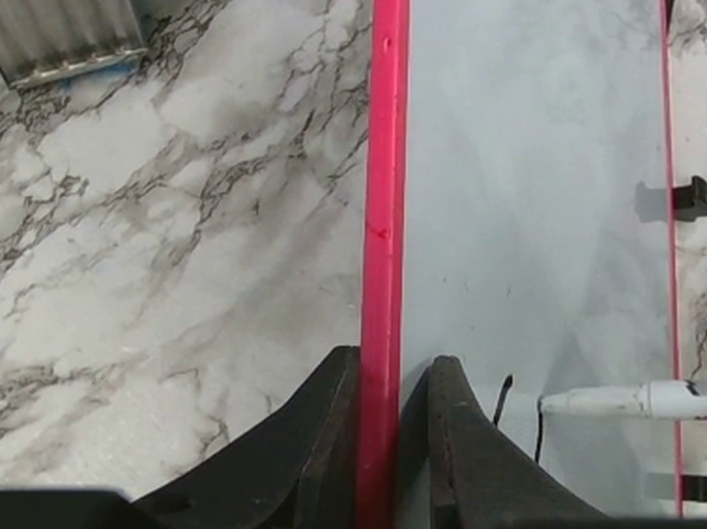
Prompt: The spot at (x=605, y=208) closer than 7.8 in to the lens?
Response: No.

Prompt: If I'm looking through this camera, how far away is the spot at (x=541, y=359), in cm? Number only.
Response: 20

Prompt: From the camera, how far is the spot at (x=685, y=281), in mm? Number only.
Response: 389

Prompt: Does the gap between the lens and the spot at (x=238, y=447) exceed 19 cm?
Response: No.

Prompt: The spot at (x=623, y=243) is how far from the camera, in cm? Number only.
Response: 29

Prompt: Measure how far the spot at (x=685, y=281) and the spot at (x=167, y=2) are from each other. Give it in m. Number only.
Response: 0.31

